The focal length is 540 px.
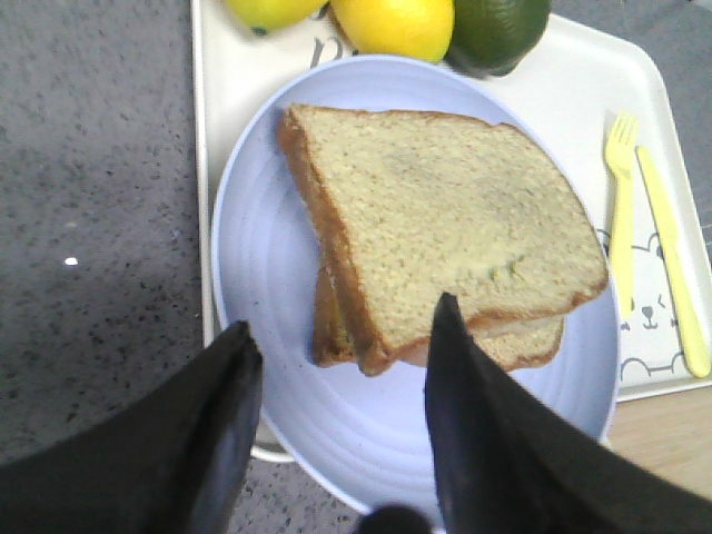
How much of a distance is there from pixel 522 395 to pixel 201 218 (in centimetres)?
17.4

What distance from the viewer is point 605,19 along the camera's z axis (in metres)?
0.466

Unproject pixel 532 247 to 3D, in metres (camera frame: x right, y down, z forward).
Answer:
(0.075, 0.002, 0.234)

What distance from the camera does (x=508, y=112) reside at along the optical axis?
309 mm

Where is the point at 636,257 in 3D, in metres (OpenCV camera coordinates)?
(0.200, 0.011, 0.393)

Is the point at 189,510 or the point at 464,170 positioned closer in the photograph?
the point at 189,510

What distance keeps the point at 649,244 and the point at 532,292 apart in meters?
0.232

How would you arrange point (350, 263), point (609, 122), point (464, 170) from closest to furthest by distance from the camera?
point (350, 263)
point (464, 170)
point (609, 122)

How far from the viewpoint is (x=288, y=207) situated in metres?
0.250

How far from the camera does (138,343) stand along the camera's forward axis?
21.7cm

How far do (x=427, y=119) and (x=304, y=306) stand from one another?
0.338ft

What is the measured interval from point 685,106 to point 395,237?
0.426 meters

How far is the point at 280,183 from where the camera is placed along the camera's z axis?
0.247 metres

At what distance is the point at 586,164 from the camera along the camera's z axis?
39.1cm

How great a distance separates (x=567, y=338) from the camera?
0.306 meters

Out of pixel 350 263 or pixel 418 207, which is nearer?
pixel 350 263

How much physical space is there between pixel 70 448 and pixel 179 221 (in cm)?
17.6

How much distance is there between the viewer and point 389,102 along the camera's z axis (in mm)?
292

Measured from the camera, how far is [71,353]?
0.671ft

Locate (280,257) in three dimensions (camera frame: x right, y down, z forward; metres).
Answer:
(-0.034, 0.007, 0.244)

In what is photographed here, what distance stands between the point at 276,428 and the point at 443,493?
0.343ft

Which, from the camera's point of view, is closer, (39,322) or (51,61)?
(39,322)

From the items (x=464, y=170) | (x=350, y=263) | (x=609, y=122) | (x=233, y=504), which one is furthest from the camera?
(x=609, y=122)
